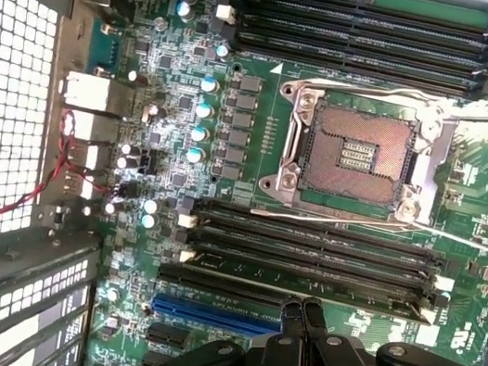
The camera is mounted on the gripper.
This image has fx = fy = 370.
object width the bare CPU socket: 5.7 cm
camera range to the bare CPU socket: 20.9 cm
